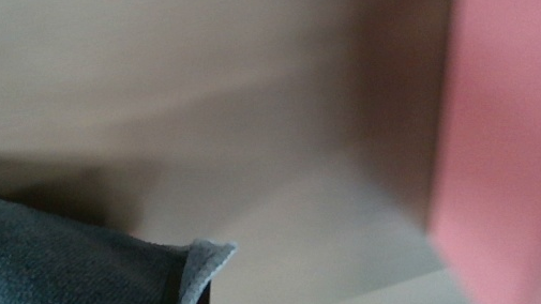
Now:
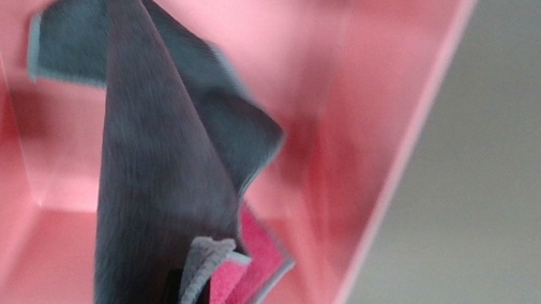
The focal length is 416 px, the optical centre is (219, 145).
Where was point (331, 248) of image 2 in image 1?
out of view
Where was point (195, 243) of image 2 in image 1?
moved
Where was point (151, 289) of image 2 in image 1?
moved
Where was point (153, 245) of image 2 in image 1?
moved
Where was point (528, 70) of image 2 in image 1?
out of view
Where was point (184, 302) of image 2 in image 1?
on the gripper
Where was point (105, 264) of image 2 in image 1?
moved
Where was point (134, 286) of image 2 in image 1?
moved
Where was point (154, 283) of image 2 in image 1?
moved
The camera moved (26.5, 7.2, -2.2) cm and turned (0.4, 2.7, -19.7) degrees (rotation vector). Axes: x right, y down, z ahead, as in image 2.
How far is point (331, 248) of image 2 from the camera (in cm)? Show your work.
In image 1: out of view, so can't triangulate
Depth: about 27.5 cm
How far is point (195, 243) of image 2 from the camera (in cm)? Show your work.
In image 1: it moved, so can't triangulate
Depth: about 15.6 cm
